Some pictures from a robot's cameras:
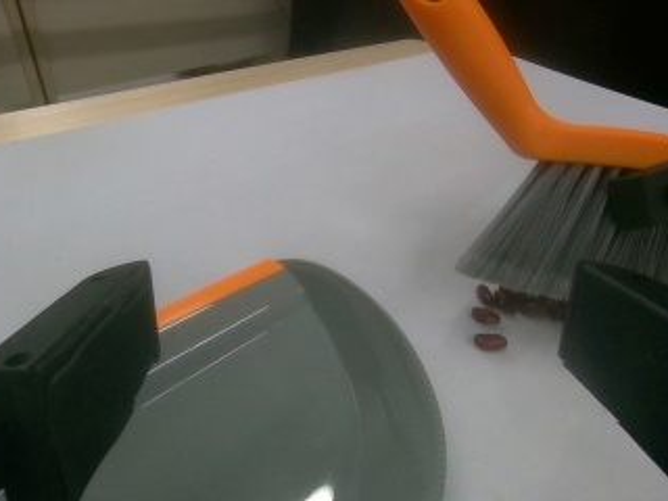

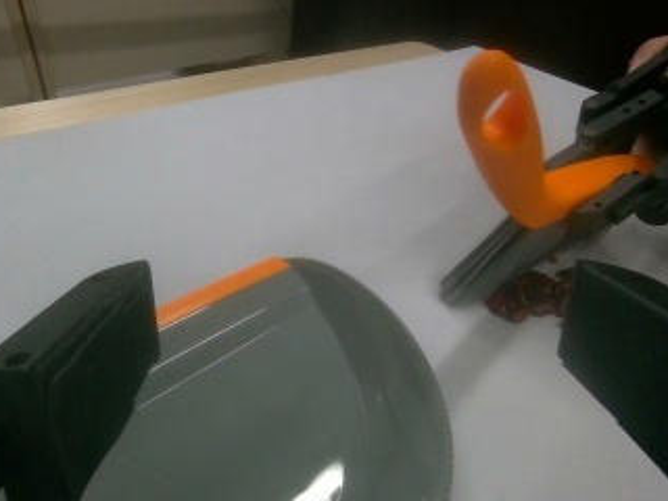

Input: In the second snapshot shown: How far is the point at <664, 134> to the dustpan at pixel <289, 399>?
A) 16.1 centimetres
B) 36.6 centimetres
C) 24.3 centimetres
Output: C
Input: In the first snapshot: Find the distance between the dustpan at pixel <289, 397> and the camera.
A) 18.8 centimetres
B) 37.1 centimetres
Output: A
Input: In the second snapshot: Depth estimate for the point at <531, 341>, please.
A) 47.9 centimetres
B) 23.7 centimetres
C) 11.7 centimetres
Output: B
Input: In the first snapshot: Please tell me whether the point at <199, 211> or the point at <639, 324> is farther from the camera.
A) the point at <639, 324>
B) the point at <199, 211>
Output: B
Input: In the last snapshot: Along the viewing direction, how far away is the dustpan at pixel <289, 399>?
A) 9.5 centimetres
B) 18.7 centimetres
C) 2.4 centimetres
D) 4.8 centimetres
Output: B
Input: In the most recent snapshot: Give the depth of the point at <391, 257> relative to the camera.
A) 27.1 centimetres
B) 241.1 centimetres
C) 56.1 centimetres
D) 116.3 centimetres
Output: A
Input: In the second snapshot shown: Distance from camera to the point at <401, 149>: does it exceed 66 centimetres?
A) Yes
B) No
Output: B
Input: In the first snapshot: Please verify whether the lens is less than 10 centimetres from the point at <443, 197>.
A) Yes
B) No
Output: B
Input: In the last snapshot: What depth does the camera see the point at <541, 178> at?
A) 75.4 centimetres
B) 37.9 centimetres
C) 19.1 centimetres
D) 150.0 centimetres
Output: C
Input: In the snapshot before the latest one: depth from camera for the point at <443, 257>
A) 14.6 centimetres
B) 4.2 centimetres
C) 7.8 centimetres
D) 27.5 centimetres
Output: D
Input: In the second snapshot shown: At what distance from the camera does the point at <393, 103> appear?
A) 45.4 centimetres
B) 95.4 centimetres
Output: A
